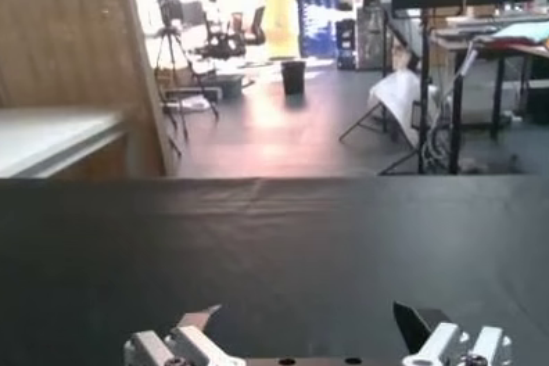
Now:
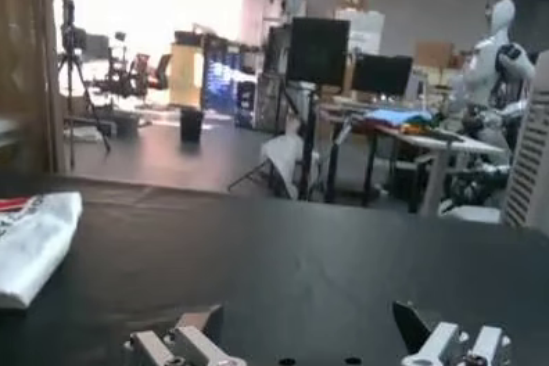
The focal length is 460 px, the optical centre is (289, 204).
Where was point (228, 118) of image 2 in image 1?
[330, 62]
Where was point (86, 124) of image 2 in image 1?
[193, 93]
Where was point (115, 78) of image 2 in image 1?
[214, 42]
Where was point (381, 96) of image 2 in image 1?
[505, 6]
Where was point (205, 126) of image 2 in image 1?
[308, 76]
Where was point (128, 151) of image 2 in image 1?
[235, 114]
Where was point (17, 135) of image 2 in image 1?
[123, 127]
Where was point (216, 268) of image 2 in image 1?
[365, 310]
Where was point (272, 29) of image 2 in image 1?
out of view
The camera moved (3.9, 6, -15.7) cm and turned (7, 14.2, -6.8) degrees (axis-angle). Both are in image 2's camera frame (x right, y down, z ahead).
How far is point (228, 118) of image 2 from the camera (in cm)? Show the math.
In image 1: (330, 62)
Lens distortion: small
With the camera's turn undone = (330, 62) rotated by (-7, -14.2, 6.8) degrees = (229, 120)
Parallax in y = 120 - 118 = 2 px, too small to triangulate
Depth ~ 643.9 cm
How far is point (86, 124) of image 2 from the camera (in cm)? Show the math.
In image 1: (193, 93)
Lens distortion: small
With the camera's turn undone = (193, 93) rotated by (-7, -14.2, 6.8) degrees = (81, 126)
Parallax in x = 81 - 86 = -5 px, too small to triangulate
Depth ~ 517.2 cm
